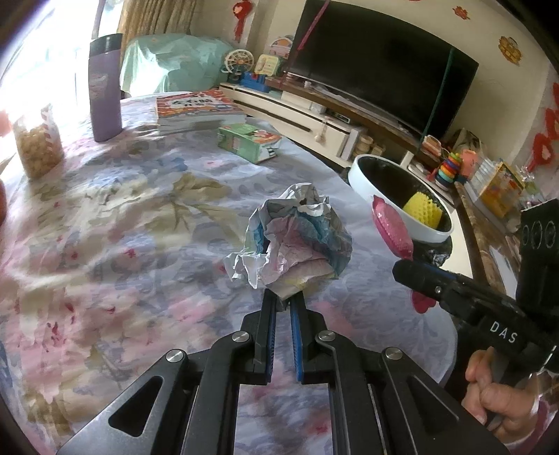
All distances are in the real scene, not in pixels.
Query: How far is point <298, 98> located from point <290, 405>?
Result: 149.1 cm
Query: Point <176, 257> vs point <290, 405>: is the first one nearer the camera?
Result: No
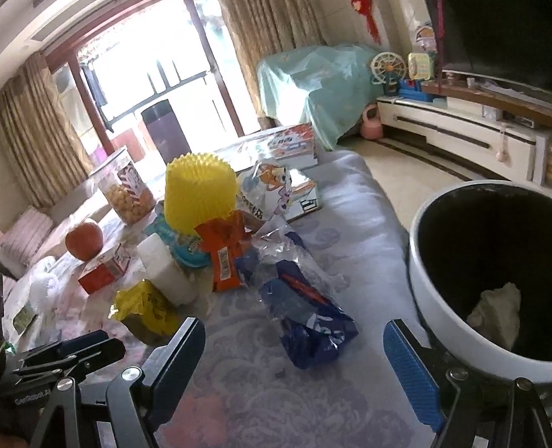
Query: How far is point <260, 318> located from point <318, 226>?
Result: 10.7 cm
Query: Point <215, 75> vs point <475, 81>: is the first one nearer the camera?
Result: No
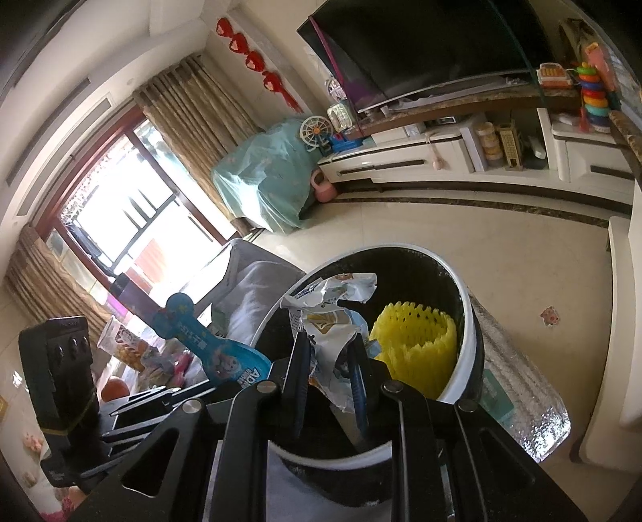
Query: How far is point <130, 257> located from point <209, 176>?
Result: 189.9 cm
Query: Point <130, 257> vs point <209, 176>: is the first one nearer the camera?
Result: No
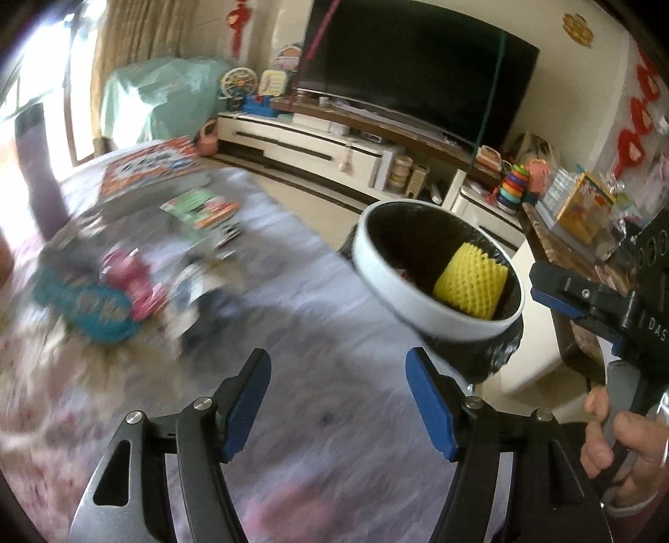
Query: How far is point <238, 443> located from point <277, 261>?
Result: 16.4 cm
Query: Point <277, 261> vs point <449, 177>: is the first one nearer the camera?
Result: Yes
